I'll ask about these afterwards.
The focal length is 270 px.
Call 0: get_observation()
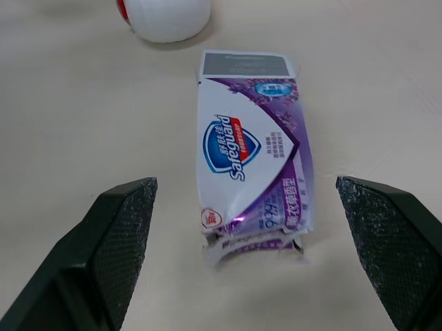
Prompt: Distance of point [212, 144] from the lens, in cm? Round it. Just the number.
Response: 13

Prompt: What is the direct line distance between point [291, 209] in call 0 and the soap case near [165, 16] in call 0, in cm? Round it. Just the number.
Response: 15

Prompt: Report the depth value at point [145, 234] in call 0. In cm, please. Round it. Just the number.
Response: 9

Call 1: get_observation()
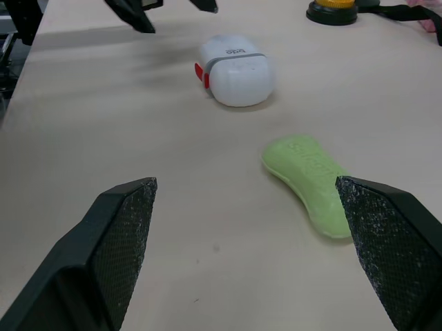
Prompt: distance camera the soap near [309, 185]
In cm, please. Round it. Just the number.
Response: 17

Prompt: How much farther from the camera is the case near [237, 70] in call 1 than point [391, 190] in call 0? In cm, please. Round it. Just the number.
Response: 16

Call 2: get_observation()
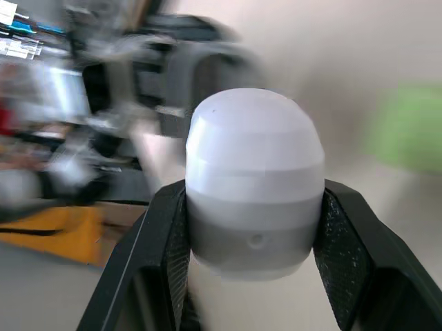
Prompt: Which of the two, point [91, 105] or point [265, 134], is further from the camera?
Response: point [91, 105]

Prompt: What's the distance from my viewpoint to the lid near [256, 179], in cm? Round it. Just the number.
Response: 7

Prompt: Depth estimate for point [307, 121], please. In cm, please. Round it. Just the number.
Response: 8

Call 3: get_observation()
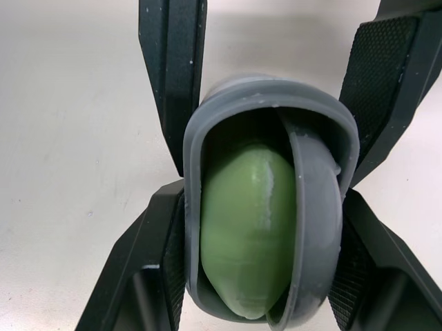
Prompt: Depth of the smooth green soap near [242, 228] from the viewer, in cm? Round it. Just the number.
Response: 6

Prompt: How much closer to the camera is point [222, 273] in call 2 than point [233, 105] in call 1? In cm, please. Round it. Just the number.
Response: 17

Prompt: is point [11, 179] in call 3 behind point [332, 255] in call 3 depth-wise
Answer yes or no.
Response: yes

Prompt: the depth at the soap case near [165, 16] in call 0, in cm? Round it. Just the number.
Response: 18

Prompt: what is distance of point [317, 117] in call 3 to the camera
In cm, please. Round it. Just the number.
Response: 7

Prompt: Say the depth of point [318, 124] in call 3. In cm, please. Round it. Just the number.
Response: 7

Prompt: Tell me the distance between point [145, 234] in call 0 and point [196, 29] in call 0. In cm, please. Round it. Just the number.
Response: 17

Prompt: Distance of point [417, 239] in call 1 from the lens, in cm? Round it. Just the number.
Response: 6

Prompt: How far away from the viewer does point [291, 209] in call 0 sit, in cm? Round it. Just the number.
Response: 12

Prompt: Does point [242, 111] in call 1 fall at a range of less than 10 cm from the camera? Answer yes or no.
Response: no

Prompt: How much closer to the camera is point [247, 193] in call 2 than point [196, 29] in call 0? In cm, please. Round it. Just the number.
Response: 13

